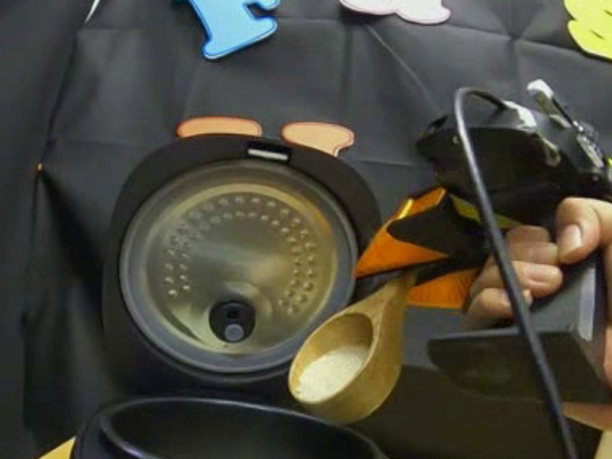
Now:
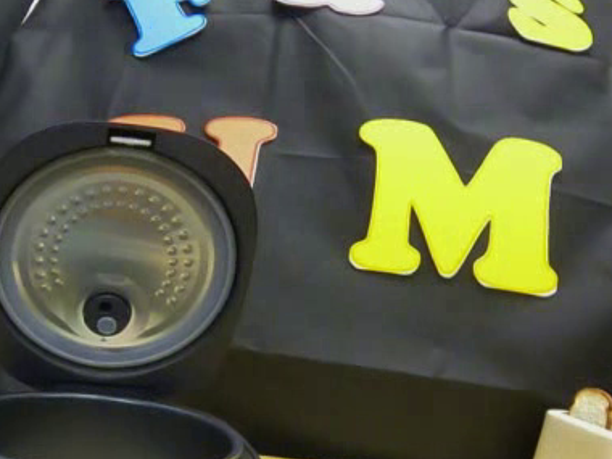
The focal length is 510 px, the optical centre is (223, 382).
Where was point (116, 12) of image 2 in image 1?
[182, 12]
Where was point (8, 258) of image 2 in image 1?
[137, 265]
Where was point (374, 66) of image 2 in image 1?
[444, 75]
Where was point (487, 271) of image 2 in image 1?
hidden
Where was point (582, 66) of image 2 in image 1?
out of view
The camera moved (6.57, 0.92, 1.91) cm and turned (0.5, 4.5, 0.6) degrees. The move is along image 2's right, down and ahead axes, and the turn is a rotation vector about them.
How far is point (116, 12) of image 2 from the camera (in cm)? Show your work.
Same point in image 1: (182, 12)
Lens distortion: too large to triangulate
Depth by eye ≈ 78.0 cm
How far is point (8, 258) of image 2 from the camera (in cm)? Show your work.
Same point in image 1: (137, 265)
Lens distortion: too large to triangulate
Depth by eye ≈ 35.0 cm
